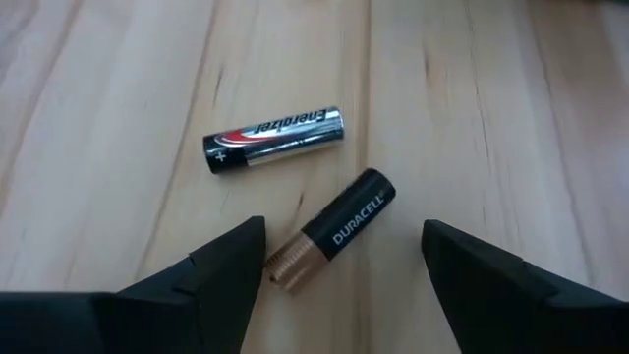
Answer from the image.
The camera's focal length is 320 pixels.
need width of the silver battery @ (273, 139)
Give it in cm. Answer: 1.3
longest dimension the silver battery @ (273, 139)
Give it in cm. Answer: 4.9
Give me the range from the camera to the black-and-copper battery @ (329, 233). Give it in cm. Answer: 10.3
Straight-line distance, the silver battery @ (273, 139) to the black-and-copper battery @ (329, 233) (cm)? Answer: 3.7
